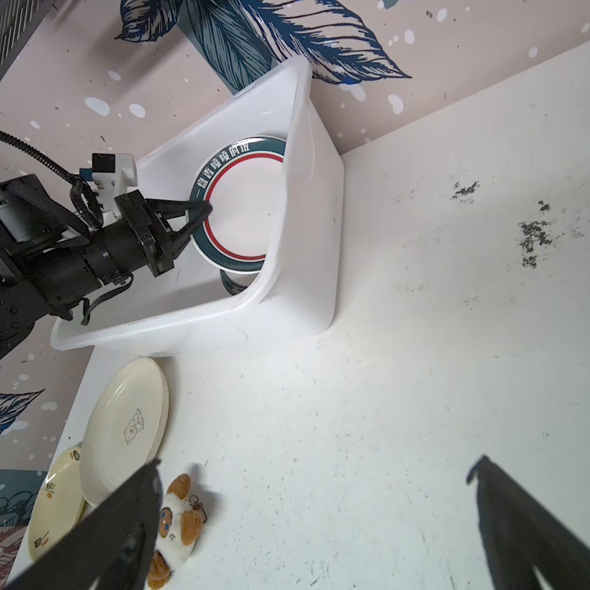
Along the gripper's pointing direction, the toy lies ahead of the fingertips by 164 mm.
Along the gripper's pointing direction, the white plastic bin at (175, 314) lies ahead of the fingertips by 213 mm.
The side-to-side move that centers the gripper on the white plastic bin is 135 mm left.
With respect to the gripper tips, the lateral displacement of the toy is 151 mm left.
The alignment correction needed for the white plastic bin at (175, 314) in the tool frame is 135 mm left and 74 mm down.
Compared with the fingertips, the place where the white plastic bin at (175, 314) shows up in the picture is higher.
